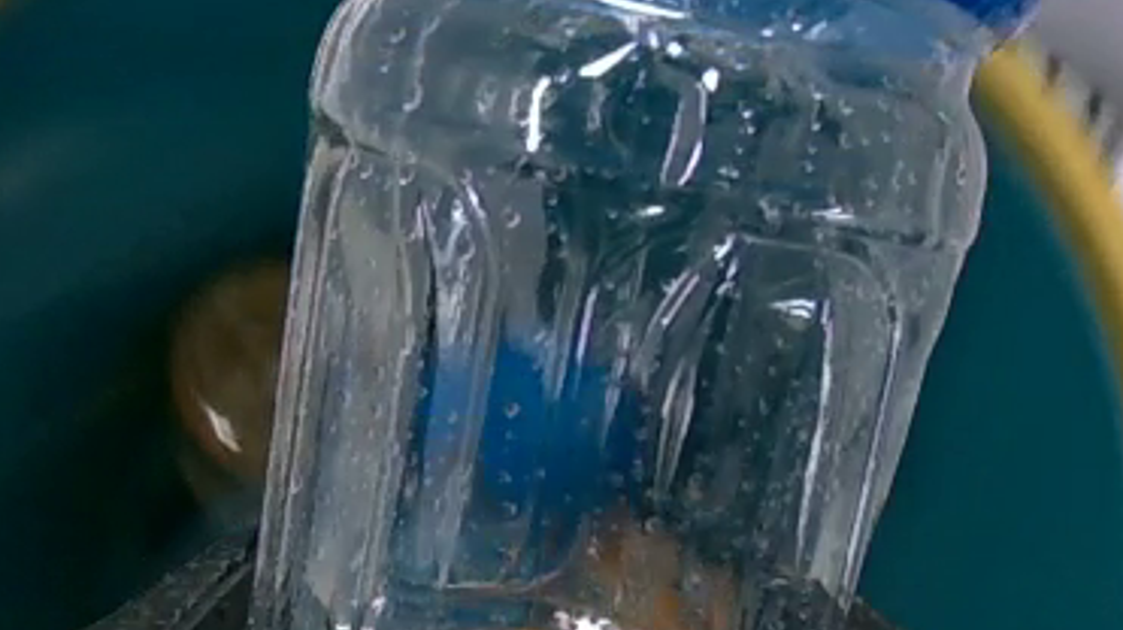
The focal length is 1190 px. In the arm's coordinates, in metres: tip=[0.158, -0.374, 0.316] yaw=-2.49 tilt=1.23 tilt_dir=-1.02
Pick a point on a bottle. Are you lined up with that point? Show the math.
Bottle: at (646, 186)
Going straight down, the gripper lands at: (515, 560)
Gap right in the image: about -0.006 m (measured in the arm's xy plane; from this camera angle, the point appears right of the landing spot)
Gap up in the image: about 0.015 m
Image right, in the arm's axes = (cos(yaw), sin(yaw)) = (cos(-2.49), sin(-2.49)) = (-0.795, -0.606)
Image up, in the arm's axes = (-sin(yaw), cos(yaw)) = (0.606, -0.795)
Move = gap right * image right + gap up * image up = -0.006 * (-0.795, -0.606) + 0.015 * (0.606, -0.795) = (0.014, -0.008) m
Goal = tip + move = (0.158, -0.374) + (0.014, -0.008) = (0.172, -0.382) m
Length of the move = sqrt(0.014^2 + (-0.008)^2) = 0.016 m
Lined up (within 0.02 m)? 0.016 < 0.02, so yes
